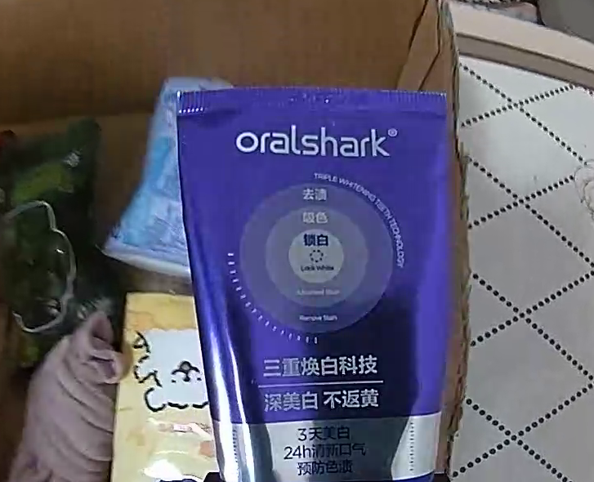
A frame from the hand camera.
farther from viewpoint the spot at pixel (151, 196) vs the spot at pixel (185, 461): the spot at pixel (151, 196)
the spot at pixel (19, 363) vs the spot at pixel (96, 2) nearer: the spot at pixel (96, 2)
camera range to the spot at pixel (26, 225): 212 mm
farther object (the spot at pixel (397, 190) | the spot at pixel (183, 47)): the spot at pixel (183, 47)
